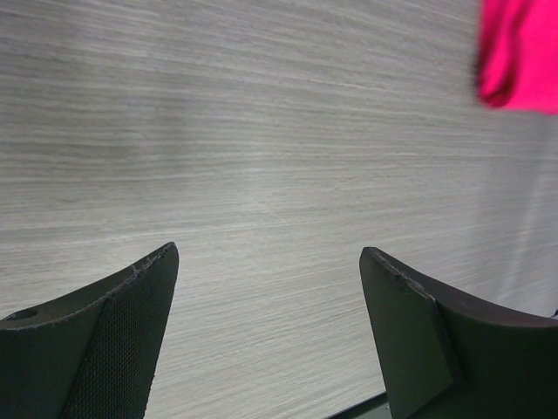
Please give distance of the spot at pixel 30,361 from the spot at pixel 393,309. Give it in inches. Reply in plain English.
The actual distance between the spot at pixel 30,361 and the spot at pixel 393,309 is close to 3.8 in.

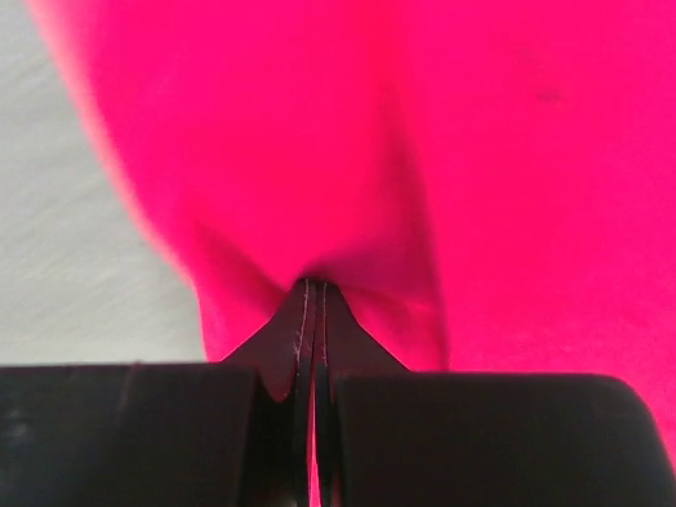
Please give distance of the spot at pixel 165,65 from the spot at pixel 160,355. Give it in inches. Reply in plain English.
The actual distance between the spot at pixel 165,65 and the spot at pixel 160,355 is close to 4.0 in.

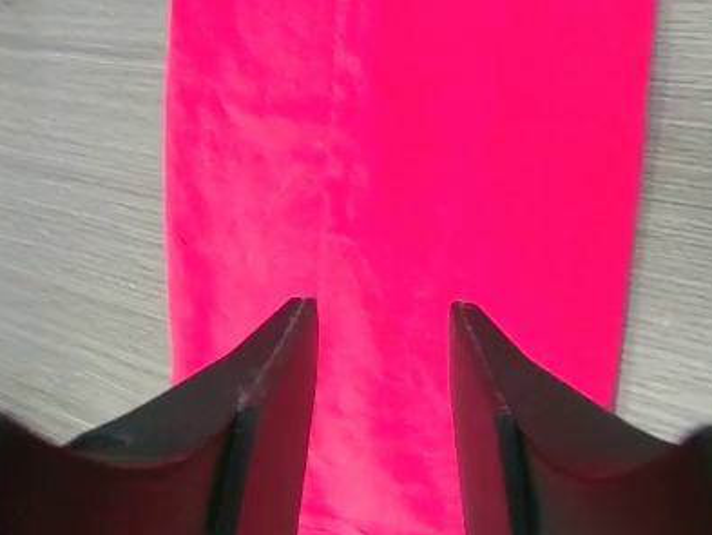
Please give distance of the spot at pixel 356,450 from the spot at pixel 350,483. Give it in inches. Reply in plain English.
The actual distance between the spot at pixel 356,450 and the spot at pixel 350,483 is close to 0.6 in.

